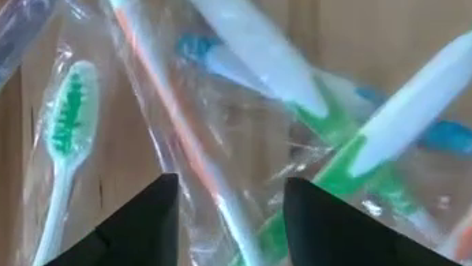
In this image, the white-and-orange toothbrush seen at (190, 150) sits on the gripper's left.
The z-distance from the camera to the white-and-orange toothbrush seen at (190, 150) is 13.7 cm.
